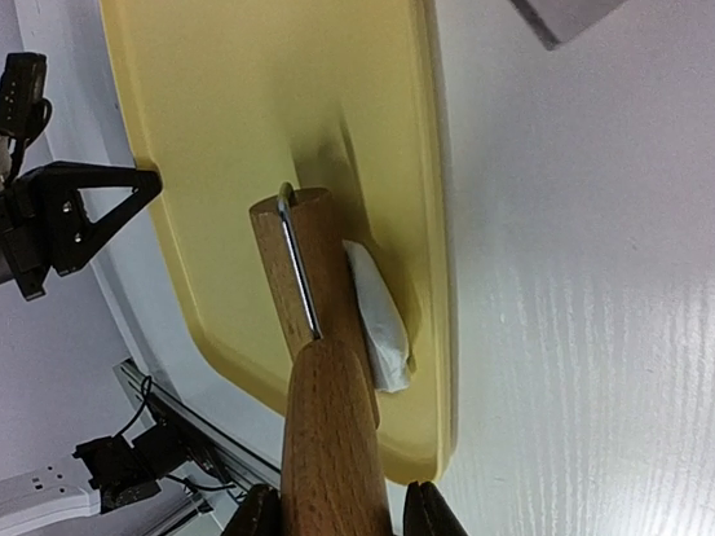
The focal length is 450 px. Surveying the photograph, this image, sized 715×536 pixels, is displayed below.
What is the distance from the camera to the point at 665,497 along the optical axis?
0.399 ft

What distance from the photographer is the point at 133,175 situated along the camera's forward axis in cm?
25.9

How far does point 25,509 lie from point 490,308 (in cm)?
50.2

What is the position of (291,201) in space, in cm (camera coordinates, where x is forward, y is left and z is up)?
(14.8, 2.2, 2.2)

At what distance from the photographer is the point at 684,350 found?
102mm

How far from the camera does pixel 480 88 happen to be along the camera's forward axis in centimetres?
11.4

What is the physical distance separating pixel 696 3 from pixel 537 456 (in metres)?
0.161

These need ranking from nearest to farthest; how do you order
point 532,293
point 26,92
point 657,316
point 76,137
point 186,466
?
point 657,316
point 532,293
point 26,92
point 76,137
point 186,466

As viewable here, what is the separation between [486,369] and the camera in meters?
0.157

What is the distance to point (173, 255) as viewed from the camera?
0.303 metres

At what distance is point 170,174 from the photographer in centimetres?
26.1

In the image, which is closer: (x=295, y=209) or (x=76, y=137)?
(x=295, y=209)

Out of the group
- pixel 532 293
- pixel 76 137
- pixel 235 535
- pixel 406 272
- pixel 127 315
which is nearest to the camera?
pixel 235 535

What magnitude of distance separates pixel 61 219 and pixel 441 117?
0.235m

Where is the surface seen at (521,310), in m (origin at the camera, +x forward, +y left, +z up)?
(0.137, -0.053, -0.013)

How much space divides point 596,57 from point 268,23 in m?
0.120

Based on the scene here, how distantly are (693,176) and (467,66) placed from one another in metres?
0.067

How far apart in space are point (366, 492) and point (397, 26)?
12.6cm

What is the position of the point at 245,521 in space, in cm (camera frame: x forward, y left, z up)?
(7.3, 2.1, -4.8)

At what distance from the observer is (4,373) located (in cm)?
50.2

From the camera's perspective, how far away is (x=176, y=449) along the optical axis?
0.506 m

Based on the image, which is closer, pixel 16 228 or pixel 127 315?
pixel 16 228

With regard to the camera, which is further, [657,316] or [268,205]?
[268,205]
